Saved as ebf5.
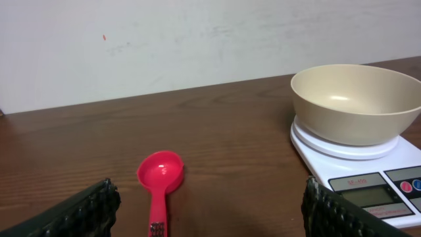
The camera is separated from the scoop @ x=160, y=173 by 13 in.
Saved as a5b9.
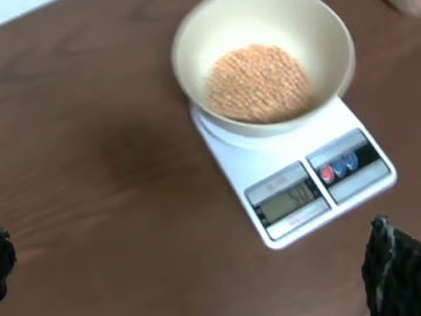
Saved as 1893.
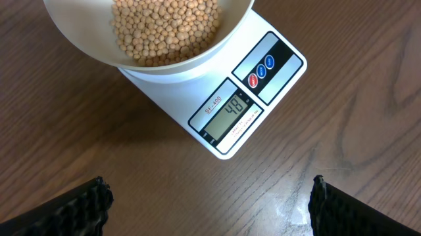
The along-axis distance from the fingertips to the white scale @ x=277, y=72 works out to 7 in.
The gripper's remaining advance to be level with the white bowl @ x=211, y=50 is 4 in.
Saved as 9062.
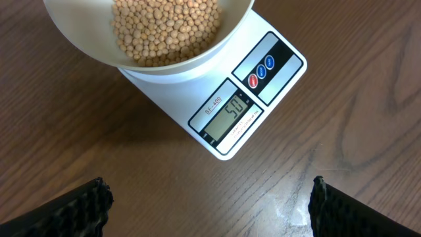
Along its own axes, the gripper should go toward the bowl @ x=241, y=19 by 1 in to the right and 3 in up.
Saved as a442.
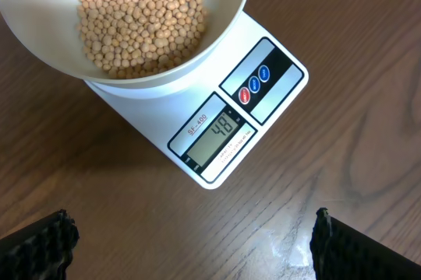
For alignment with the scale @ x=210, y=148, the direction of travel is right.
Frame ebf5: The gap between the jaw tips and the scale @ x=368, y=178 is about 10 in.
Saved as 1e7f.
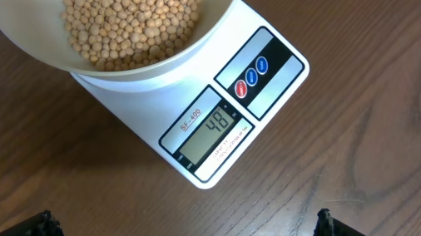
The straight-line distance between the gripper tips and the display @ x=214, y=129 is 6 in.
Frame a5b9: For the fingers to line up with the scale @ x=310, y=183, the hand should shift 5 in to the right.
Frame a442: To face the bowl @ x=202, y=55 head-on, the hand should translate 0 in to the right and 2 in up.
